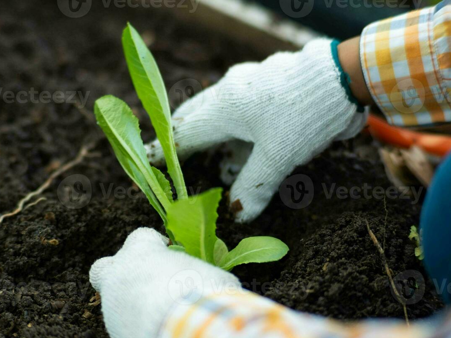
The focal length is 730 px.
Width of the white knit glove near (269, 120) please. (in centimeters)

Around 9.2 cm, I'd say.

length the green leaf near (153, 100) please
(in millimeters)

Roughly 136 mm at its longest.

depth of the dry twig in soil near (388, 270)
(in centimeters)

Around 51.8 cm.

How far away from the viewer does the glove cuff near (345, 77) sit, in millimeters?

I'd estimate 563 mm.

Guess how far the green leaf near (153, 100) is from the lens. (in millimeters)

The camera is 543 mm from the green leaf near (153, 100).

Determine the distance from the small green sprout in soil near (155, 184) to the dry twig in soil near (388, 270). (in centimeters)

Looks like 17.8 cm.

